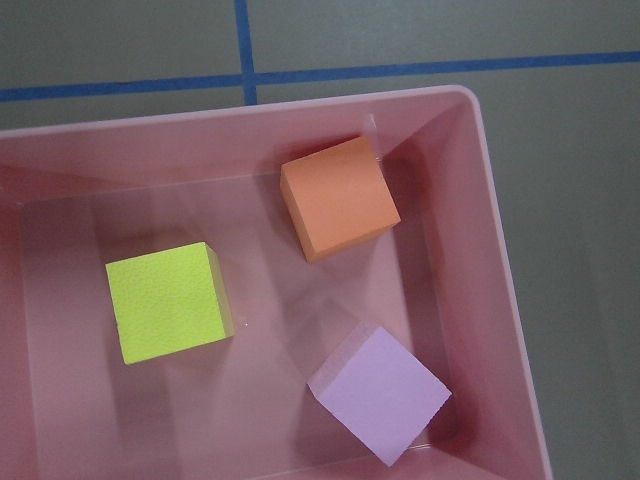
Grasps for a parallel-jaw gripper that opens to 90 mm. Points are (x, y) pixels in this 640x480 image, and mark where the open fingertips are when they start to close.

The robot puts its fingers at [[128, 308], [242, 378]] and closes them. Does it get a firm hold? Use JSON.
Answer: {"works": false, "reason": "finger_hits_object"}

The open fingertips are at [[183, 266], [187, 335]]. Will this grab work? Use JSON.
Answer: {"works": false, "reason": "too_narrow"}

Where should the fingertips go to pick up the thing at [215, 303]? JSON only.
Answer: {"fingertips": [[112, 318], [237, 286]]}

